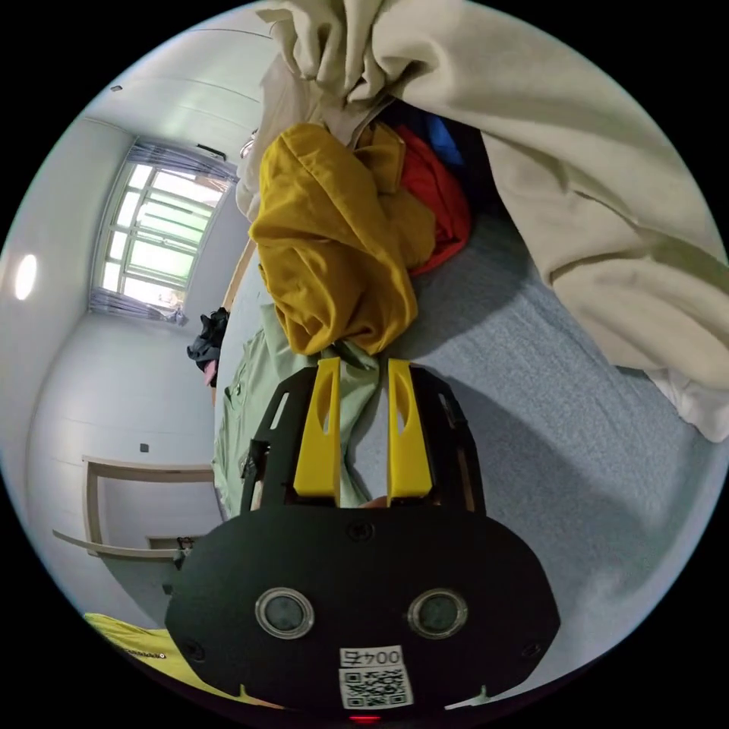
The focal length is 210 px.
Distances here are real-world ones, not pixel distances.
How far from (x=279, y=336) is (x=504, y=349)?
30.9 cm

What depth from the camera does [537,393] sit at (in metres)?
0.14

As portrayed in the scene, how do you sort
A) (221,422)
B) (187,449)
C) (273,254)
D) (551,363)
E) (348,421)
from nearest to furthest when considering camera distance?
(551,363)
(273,254)
(348,421)
(221,422)
(187,449)

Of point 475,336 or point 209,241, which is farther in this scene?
point 209,241

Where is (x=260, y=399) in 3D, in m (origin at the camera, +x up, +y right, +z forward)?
(-0.062, -0.240, 0.451)

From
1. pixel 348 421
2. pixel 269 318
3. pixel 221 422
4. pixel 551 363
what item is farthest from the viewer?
pixel 221 422

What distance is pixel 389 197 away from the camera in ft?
0.50

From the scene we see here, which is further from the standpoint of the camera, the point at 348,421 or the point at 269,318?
the point at 269,318

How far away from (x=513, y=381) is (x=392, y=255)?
0.14m

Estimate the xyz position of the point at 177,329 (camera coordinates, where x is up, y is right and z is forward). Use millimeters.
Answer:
(794, -3595, 3073)

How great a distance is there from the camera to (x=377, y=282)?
0.19 meters

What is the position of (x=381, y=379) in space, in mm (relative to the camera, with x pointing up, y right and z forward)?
(-8, 17, 233)

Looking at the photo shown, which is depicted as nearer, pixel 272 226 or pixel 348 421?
pixel 272 226

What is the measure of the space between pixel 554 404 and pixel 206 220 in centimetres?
434.5

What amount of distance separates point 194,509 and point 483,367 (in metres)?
4.18

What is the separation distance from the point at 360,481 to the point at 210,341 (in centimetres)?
274.0

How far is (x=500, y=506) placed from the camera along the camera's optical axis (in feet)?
0.45

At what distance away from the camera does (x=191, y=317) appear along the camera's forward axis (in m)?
3.14

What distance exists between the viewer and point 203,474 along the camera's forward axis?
212.1 cm

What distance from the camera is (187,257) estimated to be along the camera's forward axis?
8.452 ft

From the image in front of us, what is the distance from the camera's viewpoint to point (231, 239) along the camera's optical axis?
268.6 centimetres

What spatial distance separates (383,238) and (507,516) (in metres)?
0.25

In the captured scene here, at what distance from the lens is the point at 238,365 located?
0.63 metres
